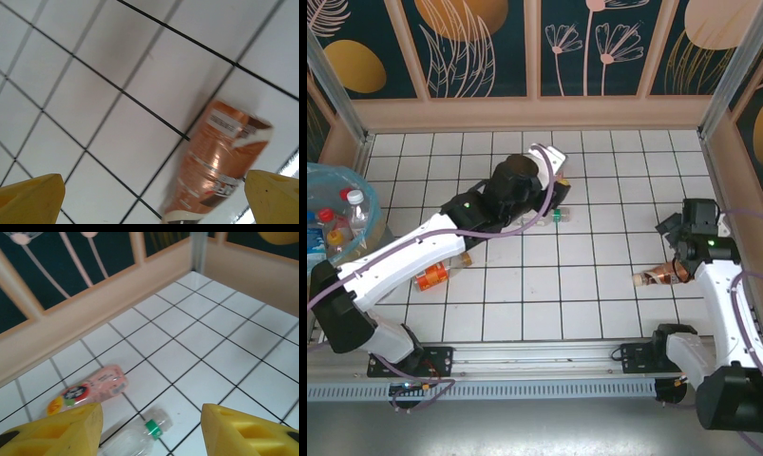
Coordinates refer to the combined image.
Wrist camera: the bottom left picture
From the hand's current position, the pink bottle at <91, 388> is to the left.
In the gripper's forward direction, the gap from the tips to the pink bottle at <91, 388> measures 236mm.
